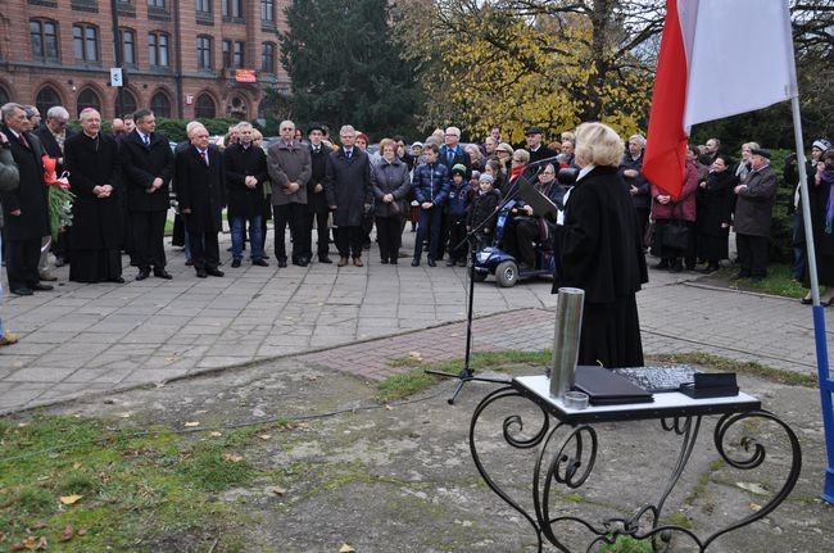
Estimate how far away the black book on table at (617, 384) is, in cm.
305.3
